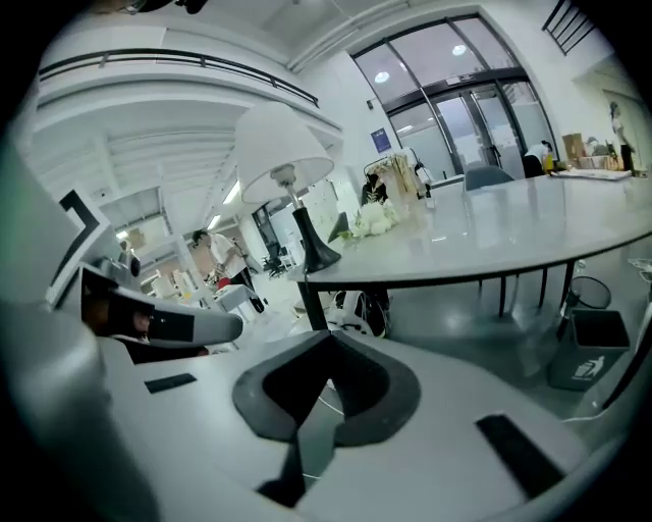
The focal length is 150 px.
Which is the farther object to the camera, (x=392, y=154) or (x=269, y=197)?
(x=392, y=154)

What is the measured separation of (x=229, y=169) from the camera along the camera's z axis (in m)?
2.36

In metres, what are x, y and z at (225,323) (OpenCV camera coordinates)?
(-0.085, 0.055, 0.106)

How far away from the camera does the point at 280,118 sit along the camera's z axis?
0.23 meters

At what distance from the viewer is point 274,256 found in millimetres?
5349

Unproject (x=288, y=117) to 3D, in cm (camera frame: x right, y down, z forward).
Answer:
(-8.2, -27.6, 24.1)

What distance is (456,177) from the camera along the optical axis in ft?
6.83

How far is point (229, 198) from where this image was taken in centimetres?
325.3

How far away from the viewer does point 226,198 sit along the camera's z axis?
3194 mm

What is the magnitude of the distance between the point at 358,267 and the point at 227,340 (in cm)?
20.6

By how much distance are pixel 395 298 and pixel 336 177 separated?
2949mm

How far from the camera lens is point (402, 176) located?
2510 mm

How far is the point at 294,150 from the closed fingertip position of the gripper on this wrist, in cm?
27.1

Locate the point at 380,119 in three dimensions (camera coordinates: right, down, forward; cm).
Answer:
(101.2, -274.4, 242.7)

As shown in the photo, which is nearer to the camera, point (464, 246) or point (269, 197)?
point (464, 246)

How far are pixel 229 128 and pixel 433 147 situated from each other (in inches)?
140.17

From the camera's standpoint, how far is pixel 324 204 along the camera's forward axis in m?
3.42

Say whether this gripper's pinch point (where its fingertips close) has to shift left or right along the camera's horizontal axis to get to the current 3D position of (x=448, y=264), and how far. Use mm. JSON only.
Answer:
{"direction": "right", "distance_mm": 143}

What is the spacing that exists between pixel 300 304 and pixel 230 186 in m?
2.99

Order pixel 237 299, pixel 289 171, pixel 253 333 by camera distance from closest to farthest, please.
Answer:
pixel 289 171 → pixel 253 333 → pixel 237 299

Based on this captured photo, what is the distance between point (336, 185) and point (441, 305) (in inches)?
117.87

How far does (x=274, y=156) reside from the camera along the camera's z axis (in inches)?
8.81

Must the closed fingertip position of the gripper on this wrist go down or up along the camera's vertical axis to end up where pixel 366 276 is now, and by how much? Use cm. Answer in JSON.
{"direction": "up", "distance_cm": 2.4}

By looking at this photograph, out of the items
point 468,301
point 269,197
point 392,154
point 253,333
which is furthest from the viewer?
point 392,154

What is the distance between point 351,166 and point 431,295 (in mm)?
3085

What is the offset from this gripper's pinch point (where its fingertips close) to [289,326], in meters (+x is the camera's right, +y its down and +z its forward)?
(-0.407, 0.672, 1.382)

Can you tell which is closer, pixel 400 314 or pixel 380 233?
pixel 380 233
